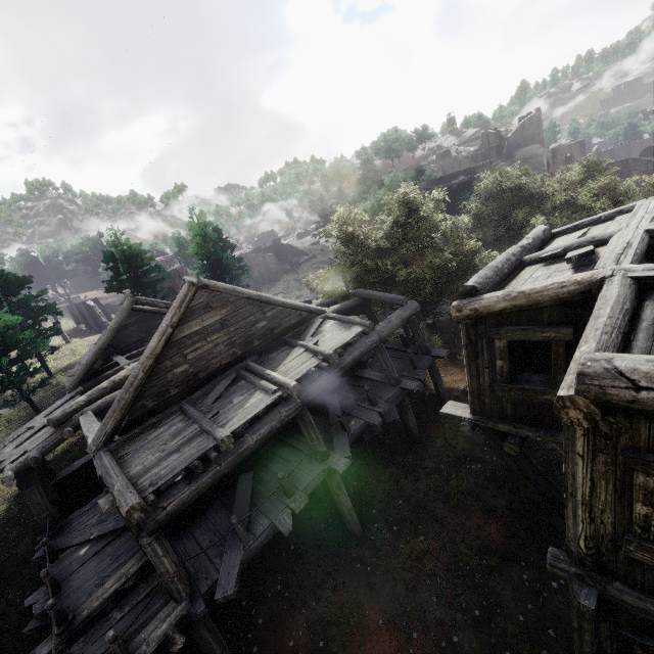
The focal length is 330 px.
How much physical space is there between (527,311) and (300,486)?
7.39 meters

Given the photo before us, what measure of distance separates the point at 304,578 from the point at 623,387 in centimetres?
1032

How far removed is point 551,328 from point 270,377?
7.16 m

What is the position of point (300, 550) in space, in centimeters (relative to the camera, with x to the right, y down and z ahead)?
(-86, 733, 1073)

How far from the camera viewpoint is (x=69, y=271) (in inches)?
2633

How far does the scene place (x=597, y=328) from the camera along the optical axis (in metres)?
3.95

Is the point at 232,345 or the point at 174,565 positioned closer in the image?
the point at 174,565

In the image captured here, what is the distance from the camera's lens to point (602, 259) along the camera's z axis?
16.8 ft

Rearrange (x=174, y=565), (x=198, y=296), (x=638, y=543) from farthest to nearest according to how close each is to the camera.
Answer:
1. (x=198, y=296)
2. (x=174, y=565)
3. (x=638, y=543)

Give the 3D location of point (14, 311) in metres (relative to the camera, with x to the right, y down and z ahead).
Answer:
(-27.04, -1.37, 28.33)

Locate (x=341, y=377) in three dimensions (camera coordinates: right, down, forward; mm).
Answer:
(636, 2170, 14031)

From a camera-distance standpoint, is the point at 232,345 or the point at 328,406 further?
the point at 328,406

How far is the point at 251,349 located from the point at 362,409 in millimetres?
4452

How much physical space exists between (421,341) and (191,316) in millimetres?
9027

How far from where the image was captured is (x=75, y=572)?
30.1 ft

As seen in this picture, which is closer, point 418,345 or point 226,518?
point 226,518

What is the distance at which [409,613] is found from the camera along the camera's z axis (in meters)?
8.78

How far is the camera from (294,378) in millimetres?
9906

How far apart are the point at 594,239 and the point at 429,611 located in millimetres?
9881

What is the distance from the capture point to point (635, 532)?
3541 millimetres

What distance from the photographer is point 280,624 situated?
30.0ft

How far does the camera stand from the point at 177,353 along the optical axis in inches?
381

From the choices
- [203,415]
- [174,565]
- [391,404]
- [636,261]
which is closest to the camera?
[636,261]
